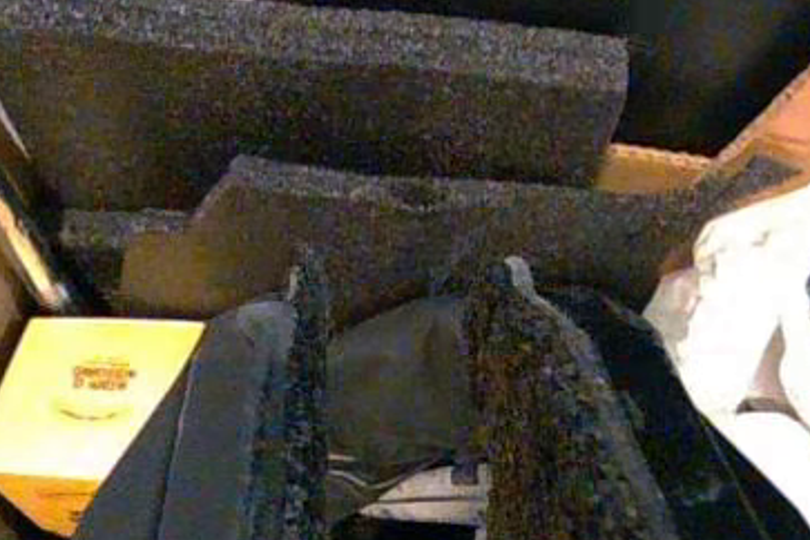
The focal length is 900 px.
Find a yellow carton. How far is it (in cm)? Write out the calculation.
Location: (88, 380)
Edges: (5, 494), (124, 319)
Size in pixels = sqrt((124 - 5)^2 + (494 - 319)^2) = 212 px
True size ≈ 8.8 cm
Depth = focal length * true size / size in pixels = 900 * 8.8 / 212 = 37.4 cm
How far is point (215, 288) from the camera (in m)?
0.374
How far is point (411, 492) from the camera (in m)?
0.484
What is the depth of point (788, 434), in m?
0.305
